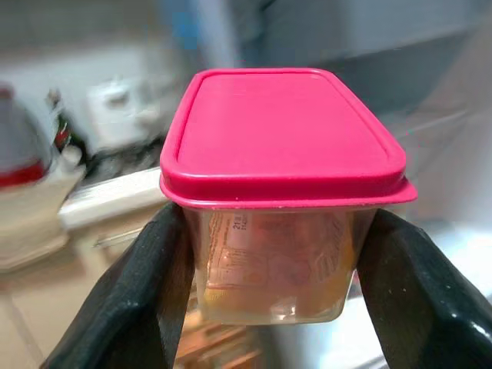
Hey, the place where the pink-lidded container at <279, 165> is: how would the pink lid at <260, 138> have to move to get there, in the camera's left/right, up/down and forward/back? [centimetres] Use signs: + is right and up and forward. Format: JSON
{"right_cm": 0.4, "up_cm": -0.8, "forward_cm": -1.4}
Is the measured width of the pink-lidded container at <279, 165> below 10 cm? Format: JSON
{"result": true}
